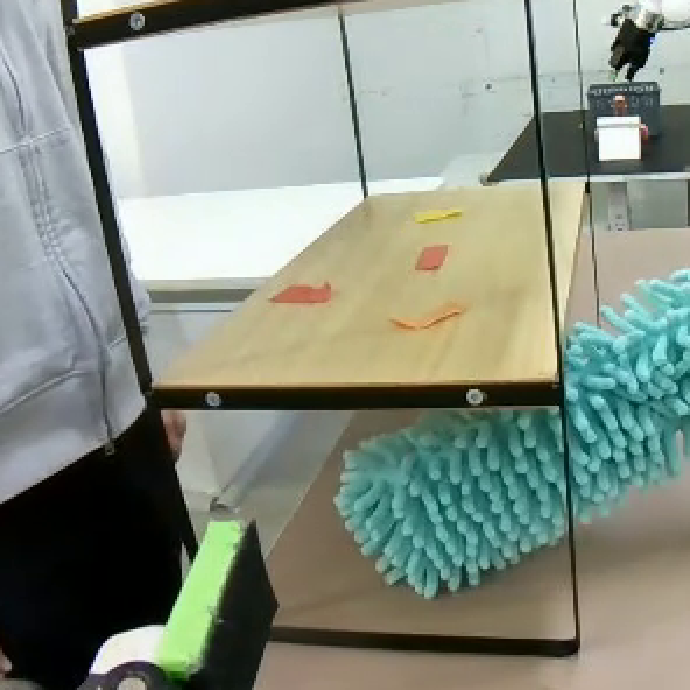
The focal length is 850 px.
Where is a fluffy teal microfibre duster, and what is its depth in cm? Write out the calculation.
Location: (453, 495)
Endpoints: (595, 327), (679, 473)
Size in the image = √((679 - 595)² + (473 - 327)²) = 168 px
True size ≈ 9.5 cm
Distance = focal length × true size / size in the image = 850 × 9.5 / 168 = 48.1 cm
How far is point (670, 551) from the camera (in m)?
0.476
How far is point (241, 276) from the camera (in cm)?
113.9
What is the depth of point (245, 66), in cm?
253.0
